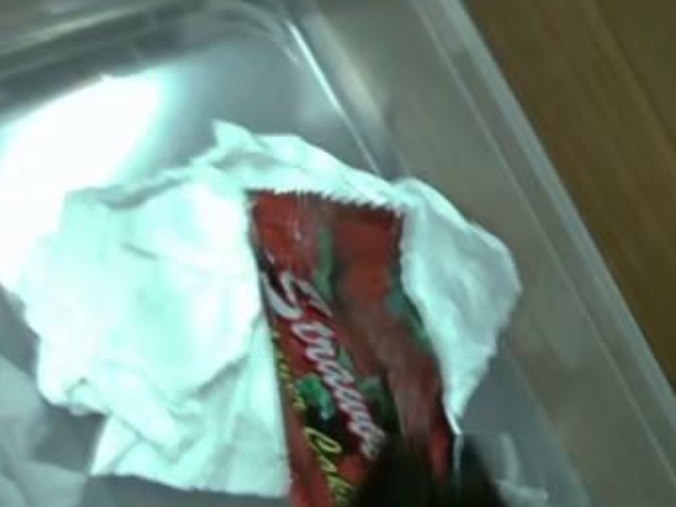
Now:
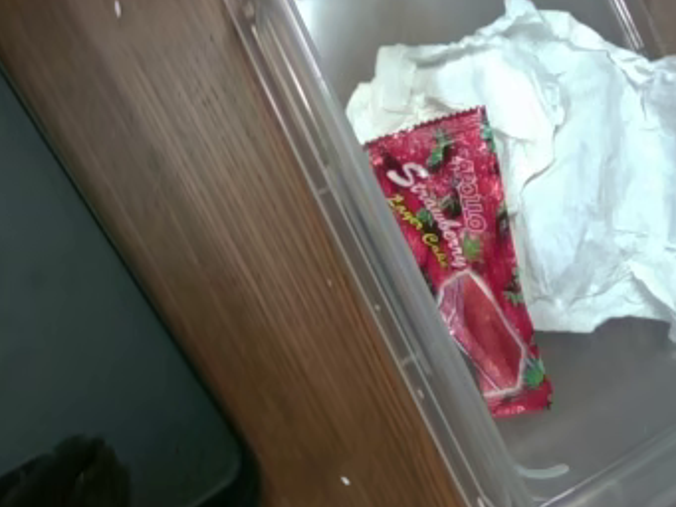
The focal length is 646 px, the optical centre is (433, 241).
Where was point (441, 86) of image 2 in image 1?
[140, 228]
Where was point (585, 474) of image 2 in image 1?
out of view
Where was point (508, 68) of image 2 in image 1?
[222, 201]
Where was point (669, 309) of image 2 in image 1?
hidden
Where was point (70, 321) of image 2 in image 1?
out of view
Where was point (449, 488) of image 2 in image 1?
out of view
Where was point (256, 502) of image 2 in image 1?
out of view
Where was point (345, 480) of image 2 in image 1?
out of view
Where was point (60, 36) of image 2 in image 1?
out of view
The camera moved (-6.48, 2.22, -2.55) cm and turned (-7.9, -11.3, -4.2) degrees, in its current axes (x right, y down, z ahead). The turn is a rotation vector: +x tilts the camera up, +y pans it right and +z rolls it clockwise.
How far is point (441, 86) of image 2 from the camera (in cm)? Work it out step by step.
In image 1: (140, 228)
Lens distortion: small
Without the rotation = (140, 228) rotated by (7.9, 11.3, 4.2) degrees = (285, 126)
Parallax in x = 285 - 441 = -156 px
Pixels from centre = 285 - 433 = -148 px
Depth = (focal length * move right - pixels from centre * move ahead) / parallax = (646 * (-6.48) - (-148) * (-2.55)) / (-156) = (-4186.08 - 377.4) / (-156) = -4563.48 / (-156) = 29.3 cm
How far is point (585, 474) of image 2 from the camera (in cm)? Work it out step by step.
In image 1: out of view, so can't triangulate
Depth by eye ≈ 31.1 cm
